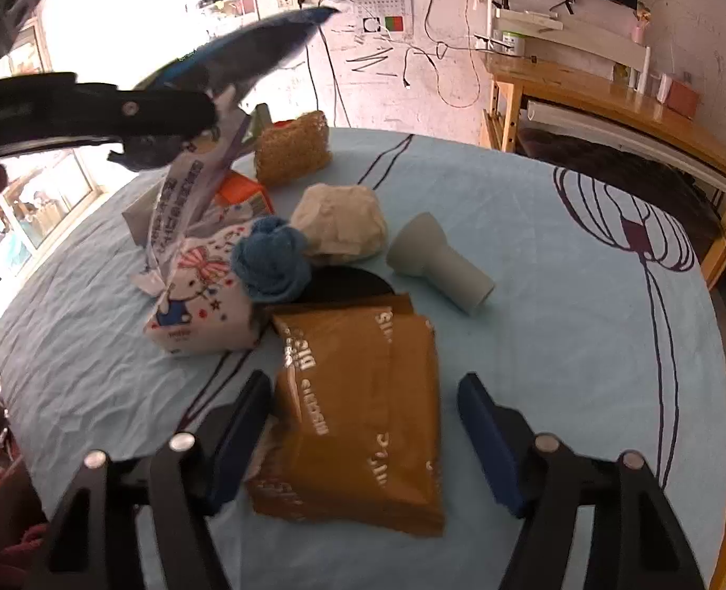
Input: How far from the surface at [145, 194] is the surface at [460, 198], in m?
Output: It comes to 0.225m.
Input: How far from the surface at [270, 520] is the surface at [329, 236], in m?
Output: It comes to 0.121m.
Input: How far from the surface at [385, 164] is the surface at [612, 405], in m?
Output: It comes to 0.223m.
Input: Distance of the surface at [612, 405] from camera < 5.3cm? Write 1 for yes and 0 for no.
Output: 0
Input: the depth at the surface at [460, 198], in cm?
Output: I'd estimate 20.6cm.
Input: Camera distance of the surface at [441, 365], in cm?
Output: Roughly 13.0cm from the viewpoint.
